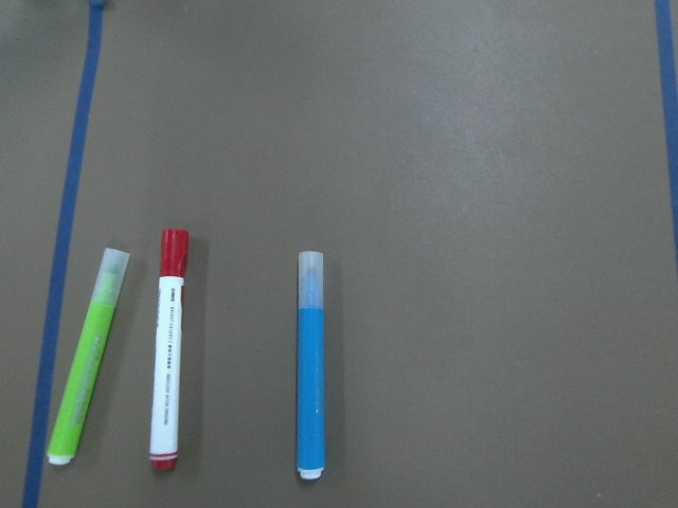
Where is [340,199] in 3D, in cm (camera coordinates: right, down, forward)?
(0.1, -3.5, 32.3)

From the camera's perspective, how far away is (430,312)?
0.30 meters

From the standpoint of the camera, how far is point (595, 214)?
0.31m

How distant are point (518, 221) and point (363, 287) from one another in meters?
0.11

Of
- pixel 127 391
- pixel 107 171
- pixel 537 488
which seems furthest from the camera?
pixel 107 171

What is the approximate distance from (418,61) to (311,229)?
0.14m

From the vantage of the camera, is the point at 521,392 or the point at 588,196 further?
the point at 588,196

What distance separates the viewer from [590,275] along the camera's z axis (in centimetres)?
30.4

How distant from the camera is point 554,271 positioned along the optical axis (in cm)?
30.6

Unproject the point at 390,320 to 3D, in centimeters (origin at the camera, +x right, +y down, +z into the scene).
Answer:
(3.2, 4.2, 30.5)

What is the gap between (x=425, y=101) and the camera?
1.094 ft

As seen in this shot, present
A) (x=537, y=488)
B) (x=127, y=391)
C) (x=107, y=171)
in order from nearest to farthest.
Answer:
(x=537, y=488), (x=127, y=391), (x=107, y=171)

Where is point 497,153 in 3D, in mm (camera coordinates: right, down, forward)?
(104, -65, 323)

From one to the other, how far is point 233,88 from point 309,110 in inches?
2.25

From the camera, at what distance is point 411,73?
338 millimetres

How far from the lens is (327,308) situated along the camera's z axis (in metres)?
0.31

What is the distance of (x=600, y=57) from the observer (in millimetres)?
333

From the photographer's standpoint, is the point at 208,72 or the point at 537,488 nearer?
the point at 537,488

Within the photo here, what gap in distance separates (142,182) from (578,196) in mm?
289

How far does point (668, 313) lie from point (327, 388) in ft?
0.70

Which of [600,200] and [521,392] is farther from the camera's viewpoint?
[600,200]

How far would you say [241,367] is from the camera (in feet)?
1.00

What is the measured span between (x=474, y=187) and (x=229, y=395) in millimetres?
204
